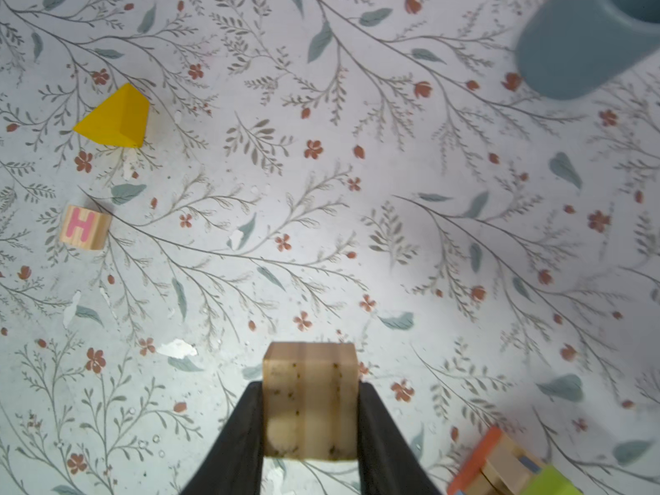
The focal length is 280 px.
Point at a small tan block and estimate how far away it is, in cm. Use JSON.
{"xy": [309, 385], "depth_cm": 8.3}
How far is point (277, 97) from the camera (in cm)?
24.7
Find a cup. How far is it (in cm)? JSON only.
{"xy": [586, 37], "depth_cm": 17.8}
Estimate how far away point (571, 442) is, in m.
0.210
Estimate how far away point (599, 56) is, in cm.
18.2
